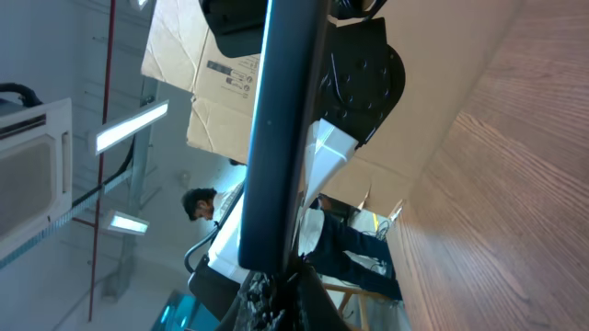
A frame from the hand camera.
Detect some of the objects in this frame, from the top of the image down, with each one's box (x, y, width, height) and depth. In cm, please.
cardboard box: [142, 0, 379, 216]; 71.7 cm
white air conditioner: [0, 98, 73, 160]; 238.7 cm
fluorescent light: [91, 100, 77, 55]; 305.6 cm
fluorescent light: [107, 211, 42, 24]; 385.7 cm

